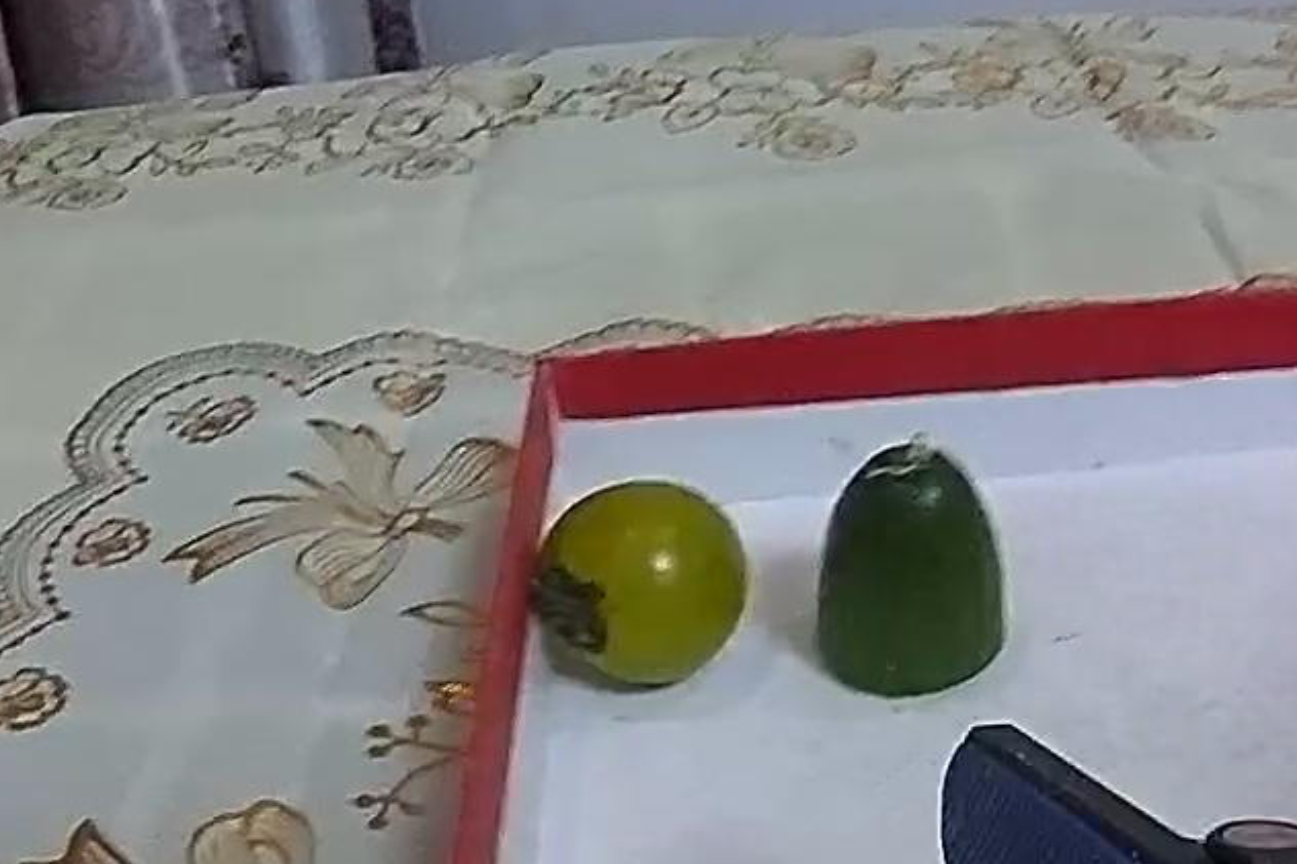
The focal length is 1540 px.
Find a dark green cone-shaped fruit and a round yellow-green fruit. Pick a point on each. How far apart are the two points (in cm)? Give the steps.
Dark green cone-shaped fruit: at (904, 569), depth ≈ 23.6 cm
Round yellow-green fruit: at (641, 579), depth ≈ 24.6 cm
Difference in the image plane ≈ 4.1 cm
Depth difference = 24.6 - 23.6 = 1.0 cm
Distance = sqrt(difference in the image plane^2 + depth difference^2) = sqrt(4.1^2 + 1.0^2) = 4.2 cm
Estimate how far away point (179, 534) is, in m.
0.327
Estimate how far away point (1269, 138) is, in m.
0.439
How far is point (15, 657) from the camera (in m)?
0.294
